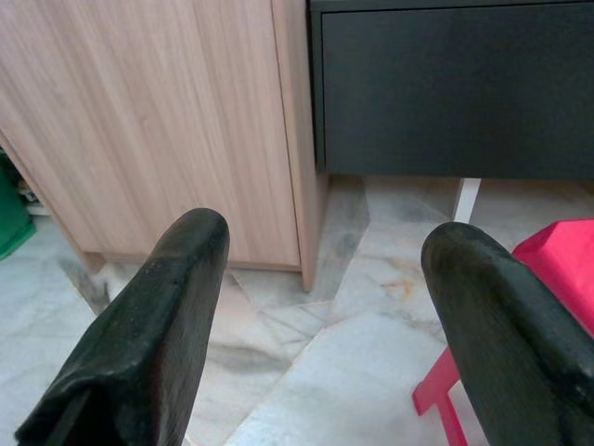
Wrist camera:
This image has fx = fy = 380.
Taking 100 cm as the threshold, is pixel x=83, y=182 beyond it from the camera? No
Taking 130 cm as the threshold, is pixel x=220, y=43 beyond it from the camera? No
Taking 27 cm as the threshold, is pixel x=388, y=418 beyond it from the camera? Yes
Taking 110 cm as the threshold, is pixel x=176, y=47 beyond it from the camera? No
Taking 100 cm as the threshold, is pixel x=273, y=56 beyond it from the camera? No
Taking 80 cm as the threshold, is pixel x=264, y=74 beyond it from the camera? No
